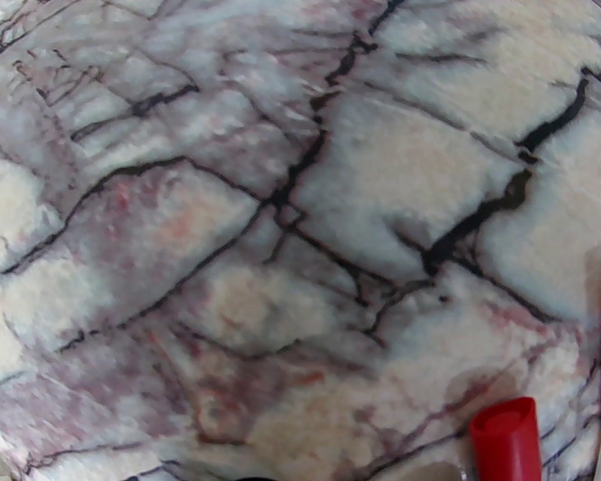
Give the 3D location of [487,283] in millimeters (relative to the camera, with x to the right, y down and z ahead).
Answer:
(44, 9, 92)

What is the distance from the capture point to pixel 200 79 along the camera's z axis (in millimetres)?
101

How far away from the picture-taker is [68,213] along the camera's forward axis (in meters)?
0.101

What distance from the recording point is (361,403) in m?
0.092

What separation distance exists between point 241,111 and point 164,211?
1.20 inches

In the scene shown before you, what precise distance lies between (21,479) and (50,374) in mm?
44

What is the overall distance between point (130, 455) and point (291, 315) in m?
0.058

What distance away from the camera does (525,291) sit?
91 millimetres

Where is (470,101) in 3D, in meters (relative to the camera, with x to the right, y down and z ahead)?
(0.043, -0.034, 0.095)

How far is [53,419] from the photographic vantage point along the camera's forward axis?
0.321ft

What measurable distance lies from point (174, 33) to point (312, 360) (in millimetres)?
92

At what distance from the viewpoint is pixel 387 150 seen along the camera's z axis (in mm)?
96

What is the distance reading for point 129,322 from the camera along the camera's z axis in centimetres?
9.8

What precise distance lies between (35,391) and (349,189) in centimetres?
10.2

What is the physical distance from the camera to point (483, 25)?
9.6 cm

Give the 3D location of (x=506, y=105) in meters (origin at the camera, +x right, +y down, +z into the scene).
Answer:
(0.053, -0.034, 0.094)

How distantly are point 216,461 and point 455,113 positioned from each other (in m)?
0.103

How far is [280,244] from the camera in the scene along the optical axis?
96mm
